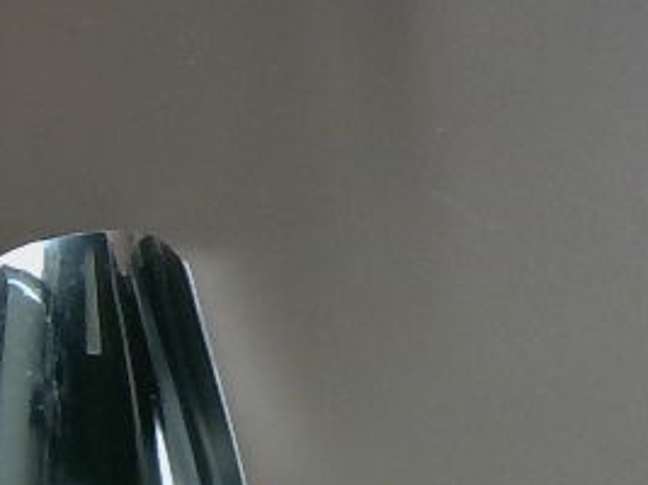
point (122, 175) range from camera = 35.3 centimetres
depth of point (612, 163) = 33.2 centimetres
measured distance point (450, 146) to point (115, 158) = 10.2 centimetres
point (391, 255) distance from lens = 34.1 centimetres
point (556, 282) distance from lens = 33.4 centimetres
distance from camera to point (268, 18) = 34.6 centimetres
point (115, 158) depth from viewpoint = 35.3 centimetres
